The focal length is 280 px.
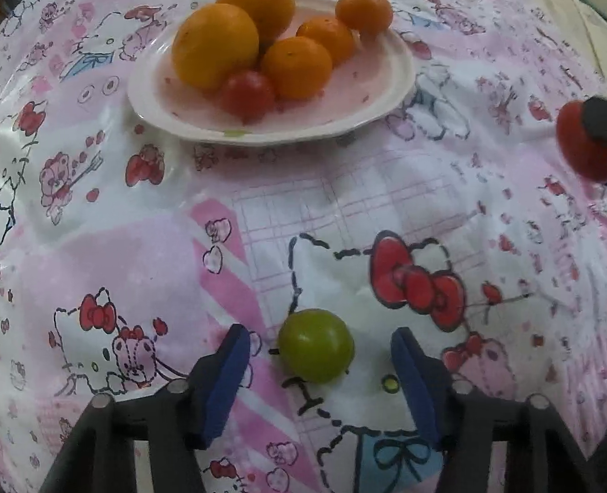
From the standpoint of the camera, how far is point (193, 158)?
14.7 centimetres

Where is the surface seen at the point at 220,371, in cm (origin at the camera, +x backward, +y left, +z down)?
(-8.4, 2.8, 4.1)

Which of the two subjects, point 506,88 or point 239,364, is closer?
point 239,364

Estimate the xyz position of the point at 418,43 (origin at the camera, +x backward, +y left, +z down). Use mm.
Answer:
(-187, -98, -182)

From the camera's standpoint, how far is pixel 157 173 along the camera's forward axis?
0.143m

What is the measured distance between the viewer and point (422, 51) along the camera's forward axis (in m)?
0.184

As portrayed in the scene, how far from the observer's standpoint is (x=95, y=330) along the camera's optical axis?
0.107 meters

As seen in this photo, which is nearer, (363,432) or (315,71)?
(363,432)

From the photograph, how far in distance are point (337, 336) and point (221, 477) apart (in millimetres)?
88

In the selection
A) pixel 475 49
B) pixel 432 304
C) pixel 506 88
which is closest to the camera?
pixel 432 304

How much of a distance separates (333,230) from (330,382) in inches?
2.87

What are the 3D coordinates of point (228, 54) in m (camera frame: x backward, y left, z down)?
(-0.133, 0.045, -0.113)

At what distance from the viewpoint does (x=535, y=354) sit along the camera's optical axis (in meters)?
0.107

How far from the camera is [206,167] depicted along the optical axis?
145 mm

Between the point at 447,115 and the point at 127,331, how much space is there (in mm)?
234

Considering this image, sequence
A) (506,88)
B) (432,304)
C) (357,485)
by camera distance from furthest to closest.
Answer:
(506,88), (432,304), (357,485)

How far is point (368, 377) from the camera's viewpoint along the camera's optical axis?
116 mm

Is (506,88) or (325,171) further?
(506,88)

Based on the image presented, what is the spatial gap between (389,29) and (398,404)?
252mm

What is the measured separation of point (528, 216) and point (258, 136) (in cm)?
17.5

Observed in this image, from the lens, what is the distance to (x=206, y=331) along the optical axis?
119mm

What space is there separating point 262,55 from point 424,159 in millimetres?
124

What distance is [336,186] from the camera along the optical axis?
14.5cm
